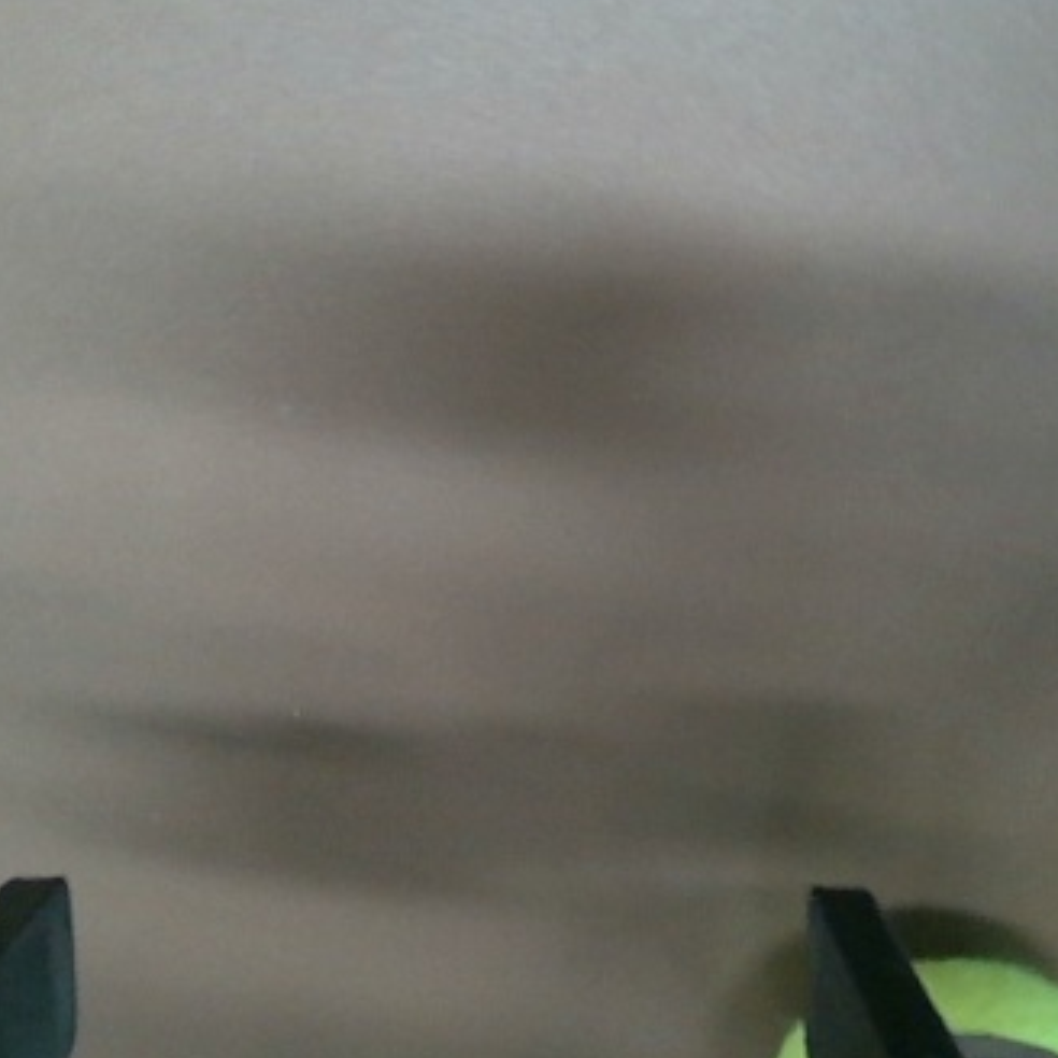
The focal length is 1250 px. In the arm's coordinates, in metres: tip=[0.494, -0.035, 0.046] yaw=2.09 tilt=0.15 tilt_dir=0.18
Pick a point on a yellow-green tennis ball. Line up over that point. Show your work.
Yellow-green tennis ball: at (995, 998)
Where the gripper would land: (482, 739)
Gap right in the image: about 0.086 m
Gap up in the image: about -0.040 m
Image right, in the arm's axes = (cos(yaw), sin(yaw)) = (cos(2.09), sin(2.09)) = (-0.496, 0.868)
Image up, in the arm's axes = (-sin(yaw), cos(yaw)) = (-0.868, -0.496)
Move = gap right * image right + gap up * image up = 0.086 * (-0.496, 0.868) + (-0.040) * (-0.868, -0.496) = (-0.008, 0.094) m
Target = tip + move = (0.494, -0.035) + (-0.008, 0.094) = (0.486, 0.059) m
Distance to move = sqrt((-0.008)^2 + 0.094^2) = 0.094 m
Lined up before the move (within 0.02 m)? 0.094 >= 0.02, so no
